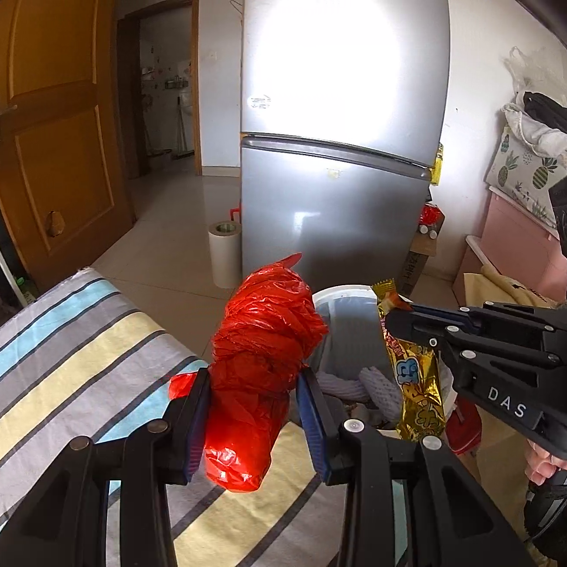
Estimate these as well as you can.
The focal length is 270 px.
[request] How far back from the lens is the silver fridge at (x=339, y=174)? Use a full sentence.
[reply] The estimated depth of the silver fridge at (x=339, y=174) from the camera is 55.4 cm.
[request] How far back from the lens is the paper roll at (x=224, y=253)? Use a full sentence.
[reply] The estimated depth of the paper roll at (x=224, y=253) from the camera is 97.7 cm.
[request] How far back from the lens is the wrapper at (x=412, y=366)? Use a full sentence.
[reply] The estimated depth of the wrapper at (x=412, y=366) from the camera is 14.1 cm.
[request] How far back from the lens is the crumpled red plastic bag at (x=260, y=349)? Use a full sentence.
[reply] The estimated depth of the crumpled red plastic bag at (x=260, y=349) from the camera is 10.7 cm.
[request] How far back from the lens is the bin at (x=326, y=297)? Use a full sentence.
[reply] The estimated depth of the bin at (x=326, y=297) from the camera is 37.8 cm.
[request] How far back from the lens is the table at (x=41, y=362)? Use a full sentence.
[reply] The estimated depth of the table at (x=41, y=362) from the camera is 22.5 cm.
